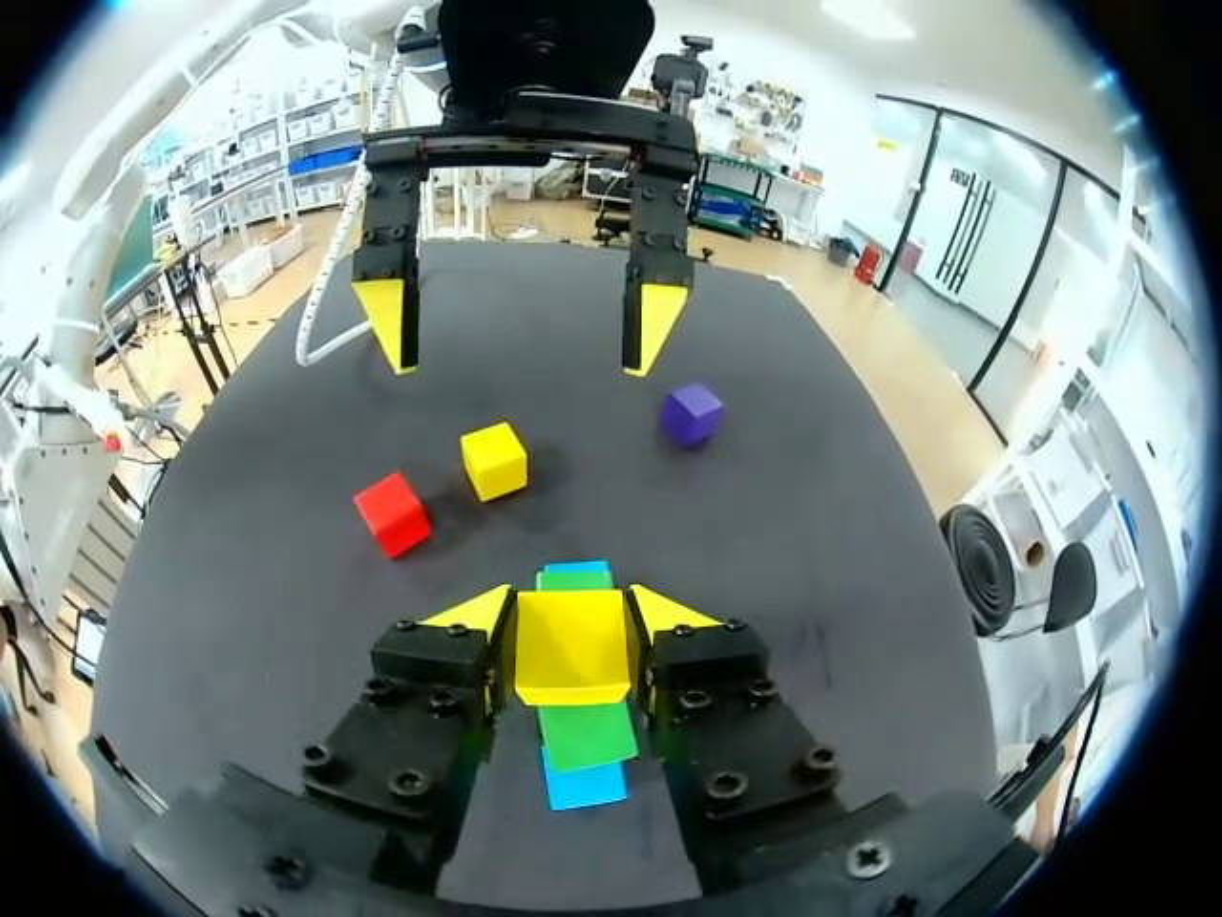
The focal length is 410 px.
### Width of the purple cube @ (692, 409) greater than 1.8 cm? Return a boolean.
true

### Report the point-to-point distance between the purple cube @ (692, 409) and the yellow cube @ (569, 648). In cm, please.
20.4 cm

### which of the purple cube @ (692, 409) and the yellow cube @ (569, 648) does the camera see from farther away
the purple cube

